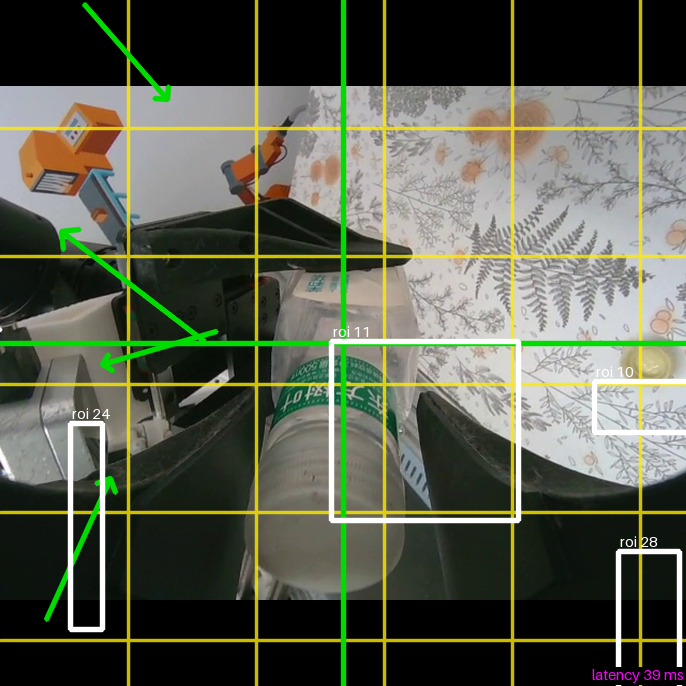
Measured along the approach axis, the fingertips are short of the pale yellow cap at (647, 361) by 4 inches.
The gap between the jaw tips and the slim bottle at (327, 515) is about 2 inches.
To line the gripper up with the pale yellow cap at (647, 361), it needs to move 9 inches right.
